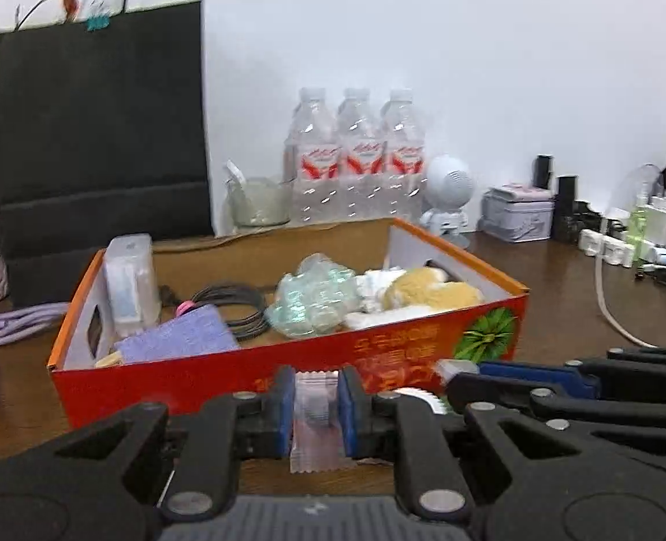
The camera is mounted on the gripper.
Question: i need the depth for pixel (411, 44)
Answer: 22.4 in

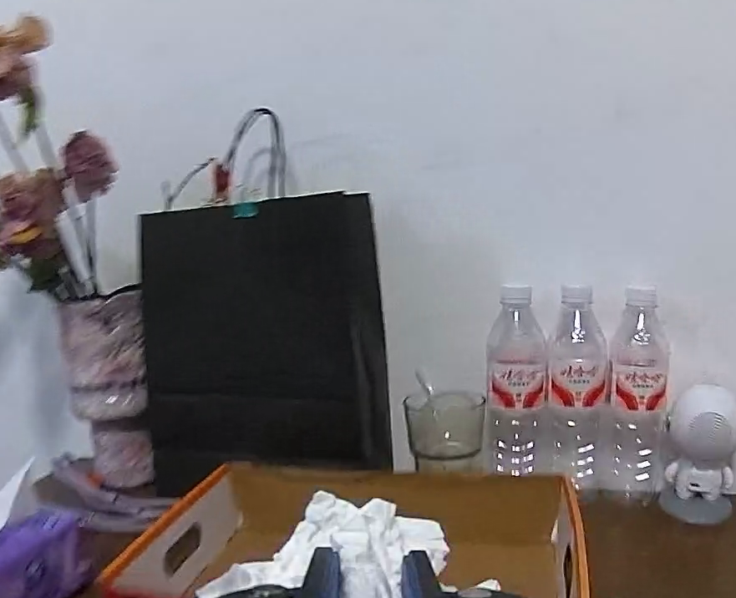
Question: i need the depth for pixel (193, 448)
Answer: 25.4 in

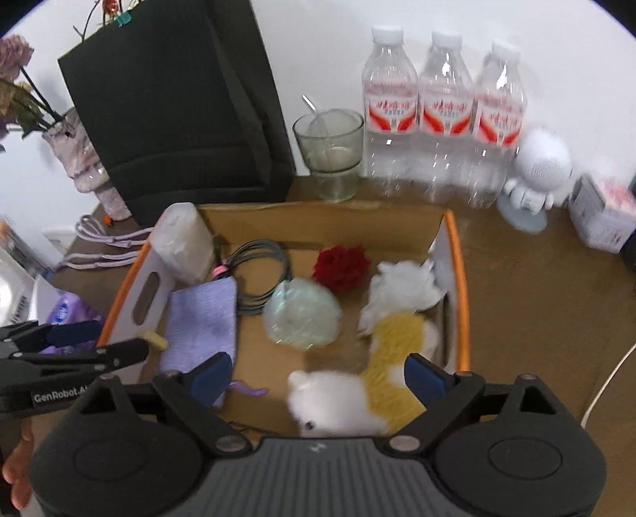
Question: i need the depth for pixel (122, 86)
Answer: 8.7 in

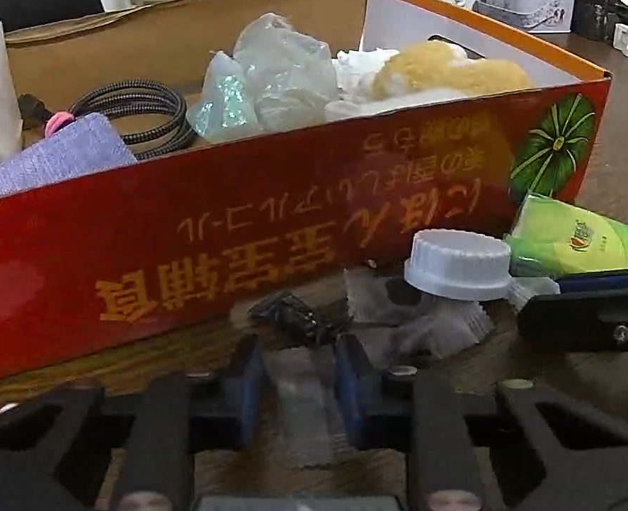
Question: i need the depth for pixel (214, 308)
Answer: 7.3 in

